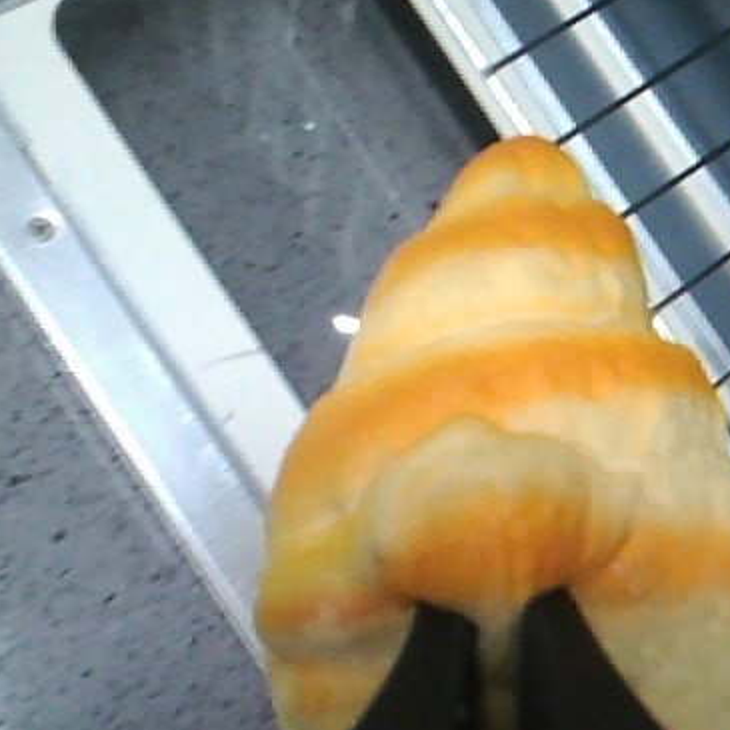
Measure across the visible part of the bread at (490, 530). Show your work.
Actual span ≈ 6.8 cm
Edge pixels: (266, 644), (721, 414)
Span in the image = √((721 − 266)² + (644 − 414)²) = 510 px
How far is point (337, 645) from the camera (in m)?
0.12
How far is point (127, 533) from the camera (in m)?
0.25
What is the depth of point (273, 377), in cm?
23.9
